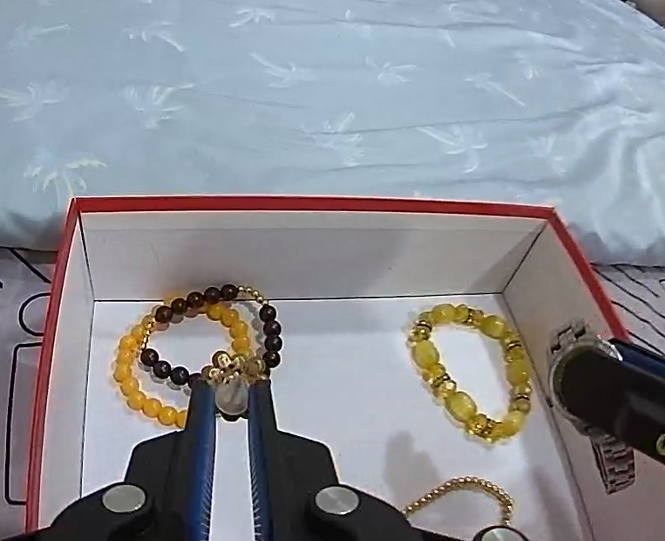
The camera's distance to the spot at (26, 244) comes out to 22.4 cm.
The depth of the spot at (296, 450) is 9.3 cm.
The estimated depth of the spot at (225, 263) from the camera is 23.3 cm.
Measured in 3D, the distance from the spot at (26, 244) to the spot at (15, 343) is 4.9 cm.
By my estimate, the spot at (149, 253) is 21.7 cm from the camera.
